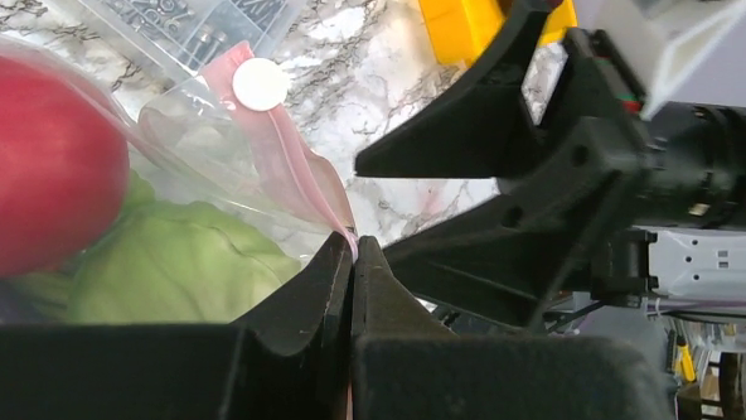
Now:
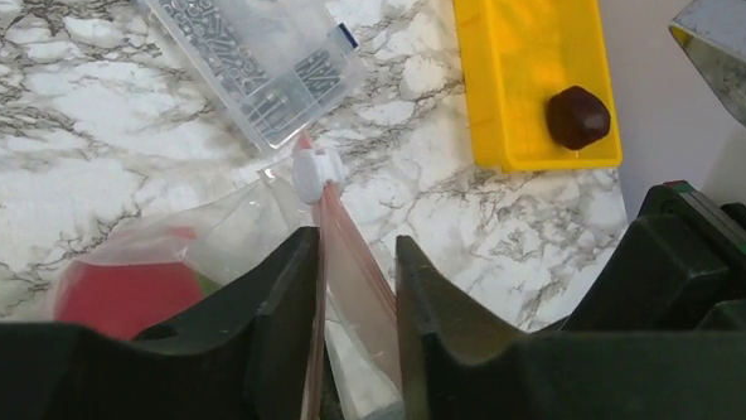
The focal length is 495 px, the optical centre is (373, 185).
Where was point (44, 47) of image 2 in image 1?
out of view
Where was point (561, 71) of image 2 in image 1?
out of view
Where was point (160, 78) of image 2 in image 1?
[57, 44]
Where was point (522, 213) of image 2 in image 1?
hidden
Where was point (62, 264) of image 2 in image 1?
hidden
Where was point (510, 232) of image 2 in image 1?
hidden
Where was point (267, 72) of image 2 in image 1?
[192, 6]
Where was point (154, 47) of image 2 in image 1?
[33, 2]
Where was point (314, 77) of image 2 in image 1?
[249, 1]
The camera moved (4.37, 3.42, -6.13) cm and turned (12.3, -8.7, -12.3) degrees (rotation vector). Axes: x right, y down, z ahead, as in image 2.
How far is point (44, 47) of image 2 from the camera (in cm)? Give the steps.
Same point in image 1: out of view, so can't triangulate
Depth ≈ 35.4 cm
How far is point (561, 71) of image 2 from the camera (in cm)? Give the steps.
Same point in image 1: out of view, so can't triangulate
Depth ≈ 73.0 cm
